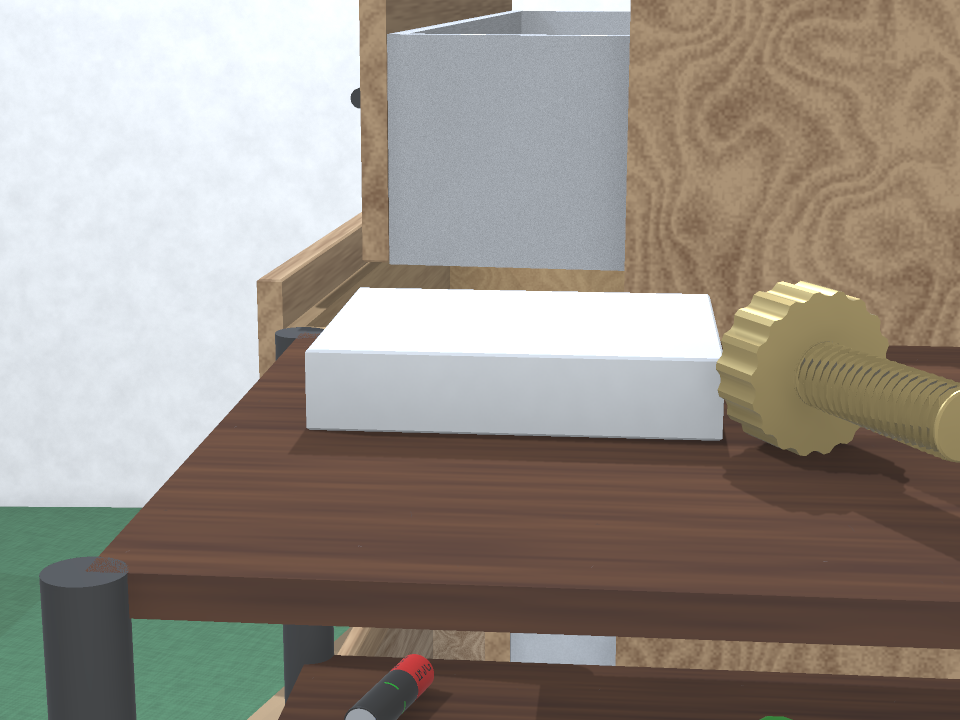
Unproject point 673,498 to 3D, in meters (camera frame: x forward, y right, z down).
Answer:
(0.435, 0.051, 0.036)

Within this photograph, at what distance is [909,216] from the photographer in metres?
0.702

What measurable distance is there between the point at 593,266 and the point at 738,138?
8.6 cm

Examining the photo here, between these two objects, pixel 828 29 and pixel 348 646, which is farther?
pixel 348 646

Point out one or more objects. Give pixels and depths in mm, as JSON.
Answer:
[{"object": "box", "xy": [518, 364], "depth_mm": 488}, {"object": "battery", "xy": [394, 691], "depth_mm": 598}]

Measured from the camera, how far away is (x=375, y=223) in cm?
74.7

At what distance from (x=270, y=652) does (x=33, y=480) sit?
111.4 cm

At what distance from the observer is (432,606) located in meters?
0.376

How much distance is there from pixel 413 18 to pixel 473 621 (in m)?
0.470

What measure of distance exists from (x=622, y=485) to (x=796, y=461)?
0.056 m

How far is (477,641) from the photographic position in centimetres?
124.2

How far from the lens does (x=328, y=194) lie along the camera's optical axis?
3.845 m

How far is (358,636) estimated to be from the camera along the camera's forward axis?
104.1cm

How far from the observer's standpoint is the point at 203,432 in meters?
3.982

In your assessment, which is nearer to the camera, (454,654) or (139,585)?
(139,585)

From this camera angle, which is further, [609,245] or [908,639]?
[609,245]

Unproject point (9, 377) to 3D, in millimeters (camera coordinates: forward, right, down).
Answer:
(3956, -1126, 42)

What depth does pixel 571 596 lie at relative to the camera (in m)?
0.372
